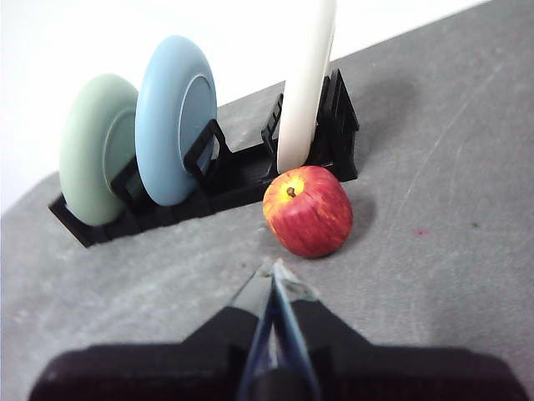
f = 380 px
Is the blue plate at pixel (177, 100) left or right of the gripper, and by how much, in meters?
Left 0.098 metres
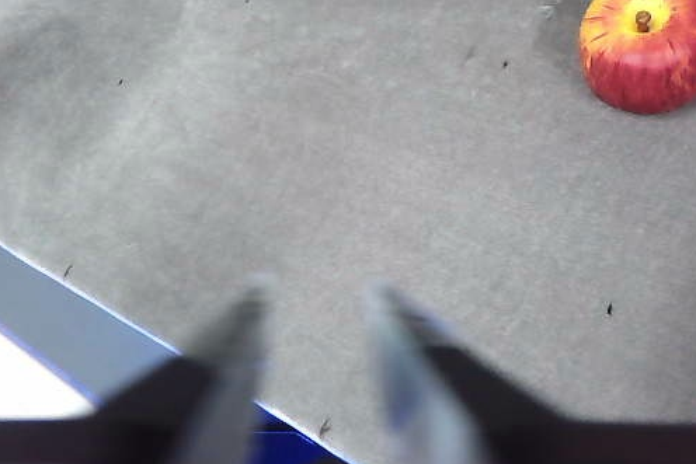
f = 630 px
Is the apple at pixel (651, 31) left or right of the gripper, and by how much, in meters?
Right 0.168 metres
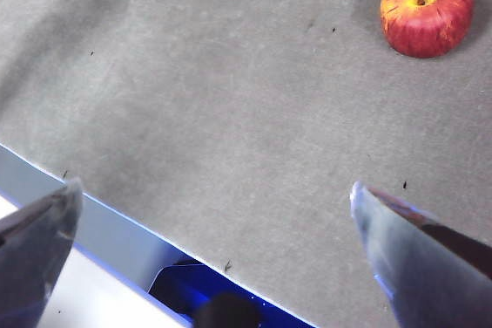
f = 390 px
Is the apple left or right of the gripper, and by how much, in meters?
Right 0.163 metres
